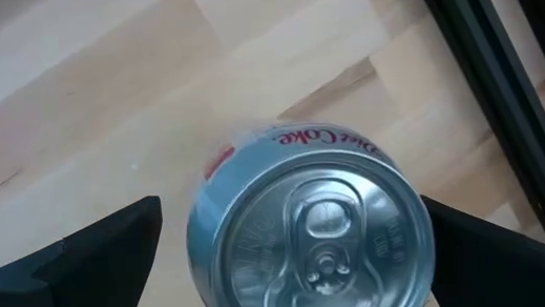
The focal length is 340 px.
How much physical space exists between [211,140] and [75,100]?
0.261 ft

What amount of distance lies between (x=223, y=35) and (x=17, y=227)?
0.531ft

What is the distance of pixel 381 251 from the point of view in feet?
0.285

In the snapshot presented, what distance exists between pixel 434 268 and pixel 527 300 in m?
0.024

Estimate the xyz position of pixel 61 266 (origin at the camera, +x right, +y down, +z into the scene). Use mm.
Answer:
(-40, 21, 62)

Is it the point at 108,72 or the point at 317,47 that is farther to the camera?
the point at 317,47

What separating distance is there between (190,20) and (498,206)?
0.776 ft

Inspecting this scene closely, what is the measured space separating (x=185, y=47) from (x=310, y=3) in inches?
3.12

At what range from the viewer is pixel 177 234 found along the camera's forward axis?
203 millimetres

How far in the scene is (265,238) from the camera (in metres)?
0.082

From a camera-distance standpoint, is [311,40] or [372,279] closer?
[372,279]

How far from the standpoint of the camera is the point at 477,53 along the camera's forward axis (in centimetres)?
21.3

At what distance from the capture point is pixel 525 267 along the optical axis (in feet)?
0.218

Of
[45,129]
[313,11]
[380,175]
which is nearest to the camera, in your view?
[380,175]

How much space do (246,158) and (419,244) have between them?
0.049m

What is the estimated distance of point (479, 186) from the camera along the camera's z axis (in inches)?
9.35

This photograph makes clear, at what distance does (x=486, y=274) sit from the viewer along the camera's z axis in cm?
7.6

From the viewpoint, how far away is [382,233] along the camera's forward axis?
8.6 cm

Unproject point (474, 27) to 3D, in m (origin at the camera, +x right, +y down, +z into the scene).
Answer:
(0.118, -0.074, 0.206)

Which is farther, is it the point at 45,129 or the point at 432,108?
the point at 432,108

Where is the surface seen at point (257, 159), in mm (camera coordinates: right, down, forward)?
(-4, 1, 83)

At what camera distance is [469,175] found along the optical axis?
9.28 inches

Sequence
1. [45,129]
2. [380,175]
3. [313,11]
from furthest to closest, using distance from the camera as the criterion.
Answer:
[313,11], [45,129], [380,175]
